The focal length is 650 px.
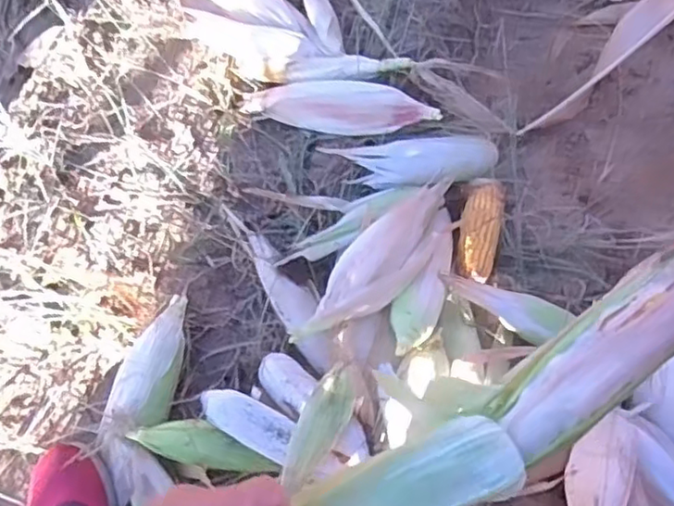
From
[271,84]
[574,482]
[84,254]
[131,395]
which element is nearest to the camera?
[574,482]

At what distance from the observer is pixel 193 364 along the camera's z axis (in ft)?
2.686

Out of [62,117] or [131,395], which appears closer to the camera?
[131,395]

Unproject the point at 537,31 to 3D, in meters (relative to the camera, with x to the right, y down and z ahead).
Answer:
(0.339, -0.373, 1.082)

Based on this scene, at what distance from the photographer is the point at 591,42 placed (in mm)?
1027

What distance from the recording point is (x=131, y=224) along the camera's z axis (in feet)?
2.875

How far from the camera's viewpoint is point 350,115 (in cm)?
90.3

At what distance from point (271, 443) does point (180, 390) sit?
0.147 m

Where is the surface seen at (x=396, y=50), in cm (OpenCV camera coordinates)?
(8.9, -30.2, 96.1)

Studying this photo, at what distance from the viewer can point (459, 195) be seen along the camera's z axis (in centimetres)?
92.6

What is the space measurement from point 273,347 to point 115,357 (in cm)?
20.5

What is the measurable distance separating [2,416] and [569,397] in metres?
0.722

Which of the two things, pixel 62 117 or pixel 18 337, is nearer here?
pixel 18 337

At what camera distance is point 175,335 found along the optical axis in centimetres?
77.8

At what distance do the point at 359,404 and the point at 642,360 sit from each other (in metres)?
0.408

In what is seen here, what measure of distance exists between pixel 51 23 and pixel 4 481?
2.227 feet

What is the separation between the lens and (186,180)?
883 millimetres

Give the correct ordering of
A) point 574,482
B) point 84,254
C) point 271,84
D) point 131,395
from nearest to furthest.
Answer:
point 574,482, point 131,395, point 84,254, point 271,84

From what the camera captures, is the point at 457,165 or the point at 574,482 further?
the point at 457,165

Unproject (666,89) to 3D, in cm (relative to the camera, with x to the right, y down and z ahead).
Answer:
(49.1, -24.4, 95.2)

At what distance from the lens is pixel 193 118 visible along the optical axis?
37.17 inches

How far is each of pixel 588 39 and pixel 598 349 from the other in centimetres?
81.5

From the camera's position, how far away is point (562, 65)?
3.375ft
